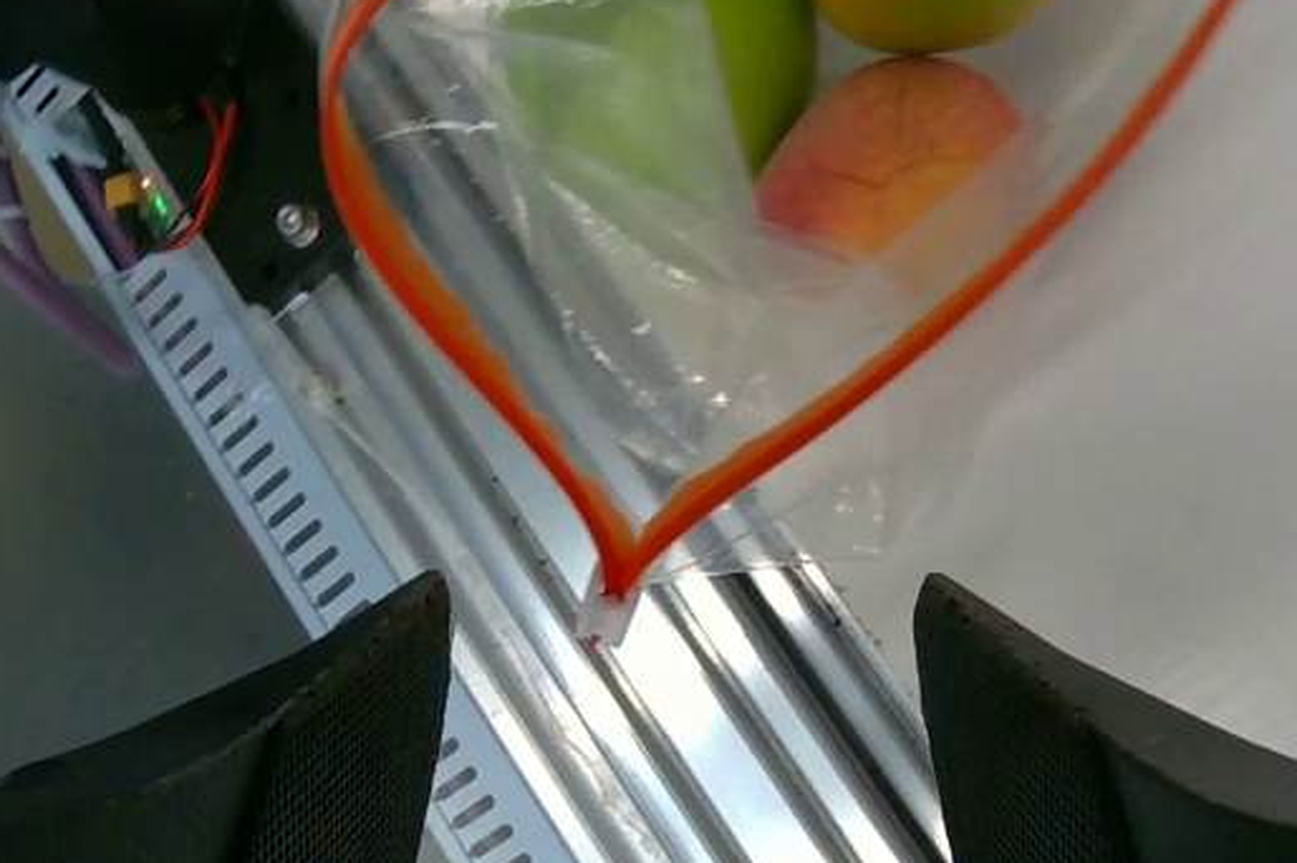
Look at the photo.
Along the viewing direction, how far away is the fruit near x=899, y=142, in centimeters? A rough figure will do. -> It's about 24 cm away.
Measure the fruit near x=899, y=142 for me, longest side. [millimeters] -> close to 64 mm
